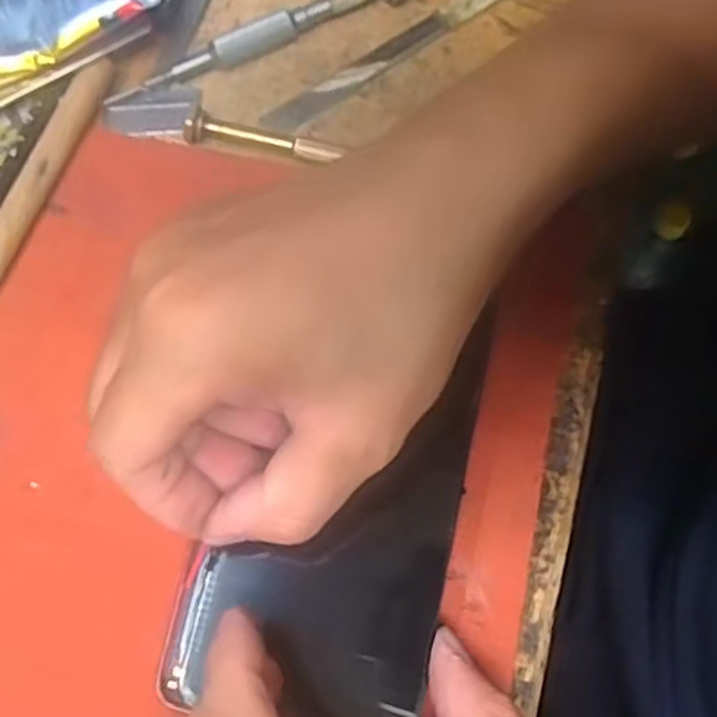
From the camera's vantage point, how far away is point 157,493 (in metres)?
0.23

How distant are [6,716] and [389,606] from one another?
1.029 ft

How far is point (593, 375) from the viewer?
11.96 inches

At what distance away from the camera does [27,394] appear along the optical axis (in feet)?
0.94

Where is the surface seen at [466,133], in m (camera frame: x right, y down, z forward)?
(0.027, -0.057, 0.222)

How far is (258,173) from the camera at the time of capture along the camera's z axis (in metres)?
0.32

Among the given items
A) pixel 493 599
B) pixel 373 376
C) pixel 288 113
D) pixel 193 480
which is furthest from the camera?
pixel 288 113

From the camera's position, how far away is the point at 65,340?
293 mm

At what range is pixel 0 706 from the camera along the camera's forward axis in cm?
25.7

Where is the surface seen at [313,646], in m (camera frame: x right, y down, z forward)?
(-0.027, 0.176, 0.508)

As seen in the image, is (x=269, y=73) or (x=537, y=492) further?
(x=269, y=73)

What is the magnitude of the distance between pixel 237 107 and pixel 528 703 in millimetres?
239

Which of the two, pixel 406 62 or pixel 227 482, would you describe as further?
pixel 406 62

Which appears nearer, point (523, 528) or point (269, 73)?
point (523, 528)

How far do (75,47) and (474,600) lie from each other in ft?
0.78

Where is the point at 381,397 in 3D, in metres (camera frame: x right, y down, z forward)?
(0.006, 0.010, 0.216)

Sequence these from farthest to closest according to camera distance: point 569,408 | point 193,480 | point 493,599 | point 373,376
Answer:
1. point 569,408
2. point 493,599
3. point 193,480
4. point 373,376

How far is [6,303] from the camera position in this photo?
0.971 ft

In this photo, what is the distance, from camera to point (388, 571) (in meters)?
0.54

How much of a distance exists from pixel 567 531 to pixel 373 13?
0.707ft

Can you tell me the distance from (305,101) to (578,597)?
0.28m

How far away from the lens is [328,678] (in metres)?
0.50

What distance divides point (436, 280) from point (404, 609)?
37.6 centimetres
